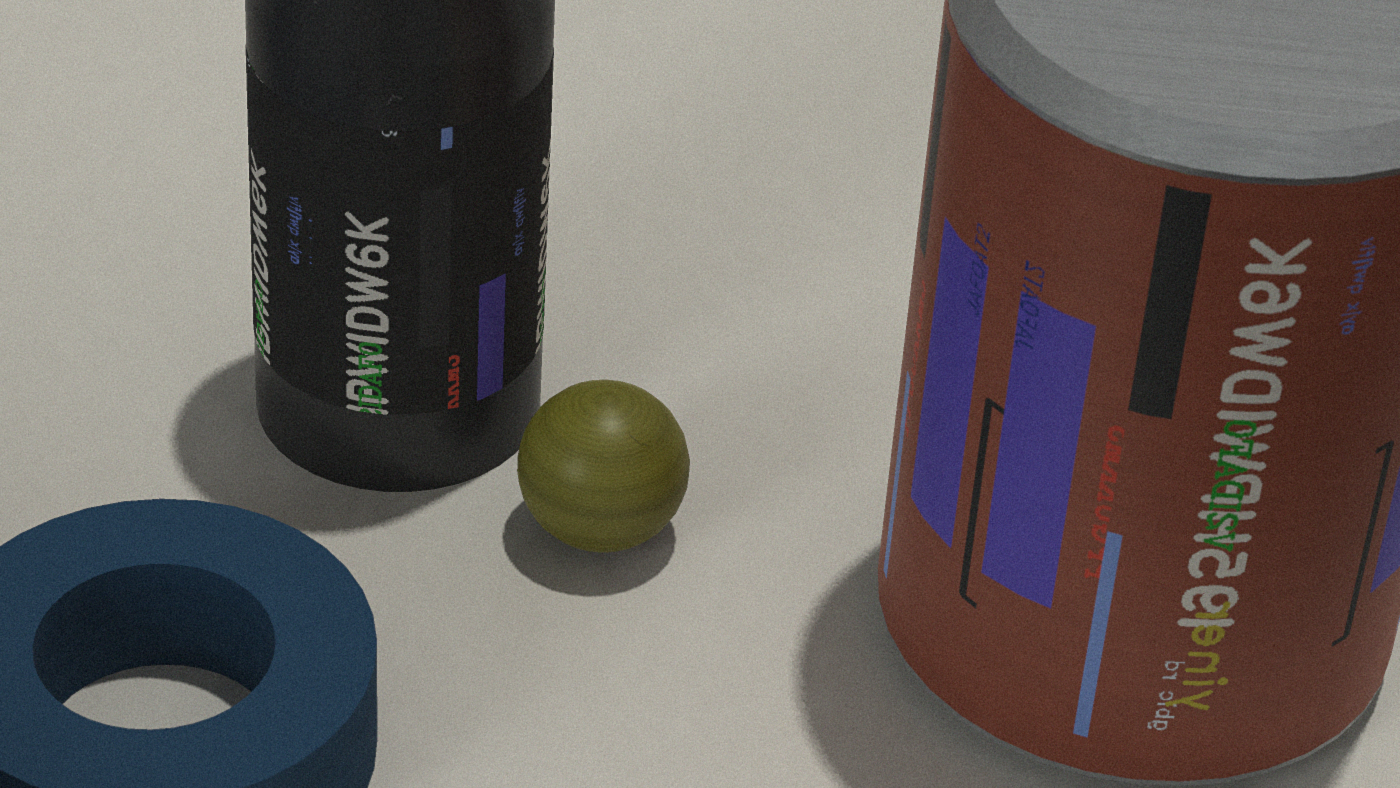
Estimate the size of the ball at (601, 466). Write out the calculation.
Real size ≈ 2.5 cm
Edge pixels: (542, 526), (664, 405)
Size in the image = √((664 - 542)² + (526 - 405)²) = 172 px
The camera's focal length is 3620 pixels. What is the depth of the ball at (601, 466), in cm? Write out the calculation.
Depth = focal length · real size / size in the image = 3620 · 2.5 / 172 = 52.6 cm
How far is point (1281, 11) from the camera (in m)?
0.449
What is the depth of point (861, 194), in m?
0.602
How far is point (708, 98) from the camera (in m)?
0.621
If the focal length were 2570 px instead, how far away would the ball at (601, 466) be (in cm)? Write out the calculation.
Depth = focal length · real size / size in the image = 2570 · 2.5 / 172 = 37.4 cm
